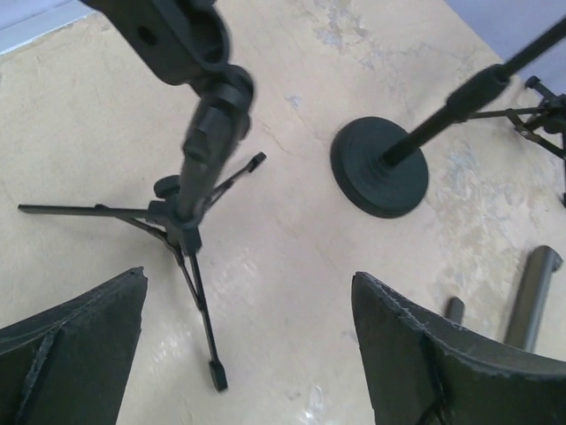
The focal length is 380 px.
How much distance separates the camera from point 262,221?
330 mm

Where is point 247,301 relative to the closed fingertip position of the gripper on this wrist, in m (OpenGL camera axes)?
(-0.015, -0.045, -0.154)

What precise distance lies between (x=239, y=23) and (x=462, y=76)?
1.000 ft

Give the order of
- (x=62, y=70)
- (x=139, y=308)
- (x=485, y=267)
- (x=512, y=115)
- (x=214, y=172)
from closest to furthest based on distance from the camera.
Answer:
(x=139, y=308), (x=214, y=172), (x=62, y=70), (x=485, y=267), (x=512, y=115)

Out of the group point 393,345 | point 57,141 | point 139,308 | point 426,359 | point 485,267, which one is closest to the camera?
point 426,359

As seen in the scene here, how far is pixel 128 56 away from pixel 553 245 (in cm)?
51.0

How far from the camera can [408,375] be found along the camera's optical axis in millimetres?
90

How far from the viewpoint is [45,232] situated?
0.868 feet

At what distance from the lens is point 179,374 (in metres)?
0.27

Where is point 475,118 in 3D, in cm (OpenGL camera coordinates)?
(23.1, 11.3, -46.3)

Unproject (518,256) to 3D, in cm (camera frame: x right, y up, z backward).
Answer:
(26.4, -4.9, -43.2)

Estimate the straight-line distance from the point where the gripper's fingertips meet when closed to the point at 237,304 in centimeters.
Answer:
15.9

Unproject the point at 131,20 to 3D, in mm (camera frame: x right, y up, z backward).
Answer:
(-42, 53, -103)

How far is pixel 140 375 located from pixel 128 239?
0.322ft

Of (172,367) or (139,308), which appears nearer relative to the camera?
(139,308)

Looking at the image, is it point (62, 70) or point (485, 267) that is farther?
point (485, 267)

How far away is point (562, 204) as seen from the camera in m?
0.49

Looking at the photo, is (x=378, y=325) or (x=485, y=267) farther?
(x=485, y=267)

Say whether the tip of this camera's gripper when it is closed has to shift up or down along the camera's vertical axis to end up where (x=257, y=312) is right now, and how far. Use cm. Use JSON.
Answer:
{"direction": "down", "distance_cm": 5.4}

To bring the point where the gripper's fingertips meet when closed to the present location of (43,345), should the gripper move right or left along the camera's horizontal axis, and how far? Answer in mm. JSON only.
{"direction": "left", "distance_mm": 37}

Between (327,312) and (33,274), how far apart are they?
0.740 feet

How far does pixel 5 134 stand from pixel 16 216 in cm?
6.7

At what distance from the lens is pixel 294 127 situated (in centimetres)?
37.8

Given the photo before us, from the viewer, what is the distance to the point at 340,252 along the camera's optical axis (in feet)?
1.14

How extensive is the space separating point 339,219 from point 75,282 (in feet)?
0.74

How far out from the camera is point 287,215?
342 mm

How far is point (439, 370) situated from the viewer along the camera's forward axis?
0.07m
